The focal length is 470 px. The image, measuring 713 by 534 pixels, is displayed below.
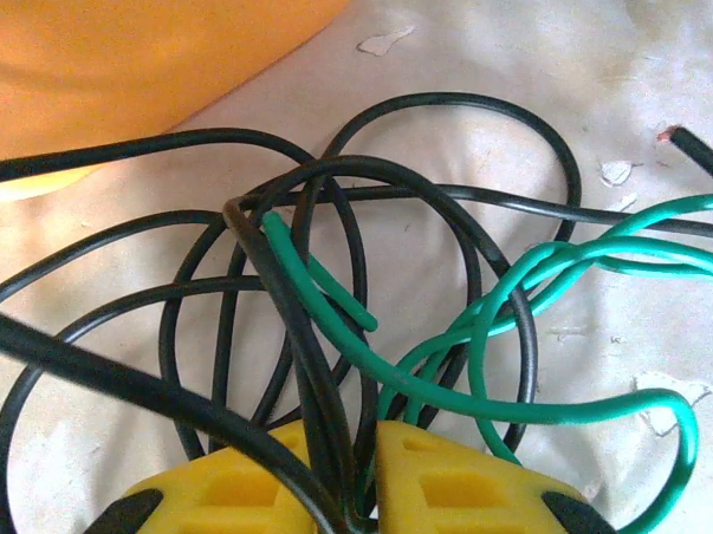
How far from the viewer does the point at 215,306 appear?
10.9cm

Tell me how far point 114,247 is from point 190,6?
5.8 centimetres

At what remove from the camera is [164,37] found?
0.10 m

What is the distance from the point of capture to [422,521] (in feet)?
0.19

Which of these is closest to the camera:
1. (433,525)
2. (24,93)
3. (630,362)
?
(433,525)

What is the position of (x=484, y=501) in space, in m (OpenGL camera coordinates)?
(0.019, -0.035, -0.069)

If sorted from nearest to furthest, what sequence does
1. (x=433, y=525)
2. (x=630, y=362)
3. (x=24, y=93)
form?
(x=433, y=525), (x=24, y=93), (x=630, y=362)

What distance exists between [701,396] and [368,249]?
83 mm

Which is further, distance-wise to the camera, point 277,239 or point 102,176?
point 102,176

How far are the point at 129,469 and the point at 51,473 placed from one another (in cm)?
1.7

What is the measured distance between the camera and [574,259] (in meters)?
0.10

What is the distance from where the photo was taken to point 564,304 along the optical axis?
0.11 m

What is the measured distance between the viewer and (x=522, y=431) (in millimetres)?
100

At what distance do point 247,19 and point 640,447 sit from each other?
0.13m

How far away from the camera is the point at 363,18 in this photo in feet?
0.44

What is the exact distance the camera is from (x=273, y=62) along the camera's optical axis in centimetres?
12.7

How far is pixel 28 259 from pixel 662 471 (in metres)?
0.15

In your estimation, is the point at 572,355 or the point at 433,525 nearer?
the point at 433,525

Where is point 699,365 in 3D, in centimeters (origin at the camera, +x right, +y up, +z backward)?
(8.0, -2.3, -10.8)

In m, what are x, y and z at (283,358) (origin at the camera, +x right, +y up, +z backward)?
(-0.017, -0.021, -0.105)

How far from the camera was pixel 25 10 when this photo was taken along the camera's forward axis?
0.07m

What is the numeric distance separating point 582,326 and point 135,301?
103mm
